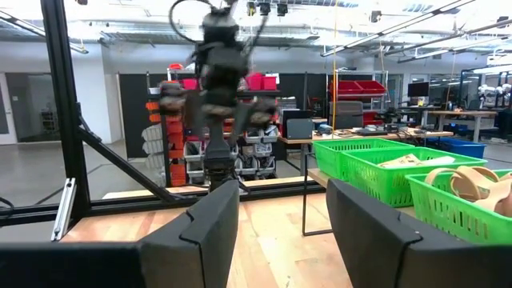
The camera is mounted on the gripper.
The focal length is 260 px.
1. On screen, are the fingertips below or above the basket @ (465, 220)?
above
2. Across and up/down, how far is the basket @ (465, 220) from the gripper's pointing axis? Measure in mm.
right: 162 mm, then down: 79 mm
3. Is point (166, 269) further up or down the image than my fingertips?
down
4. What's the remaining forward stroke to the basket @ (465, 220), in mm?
83 mm
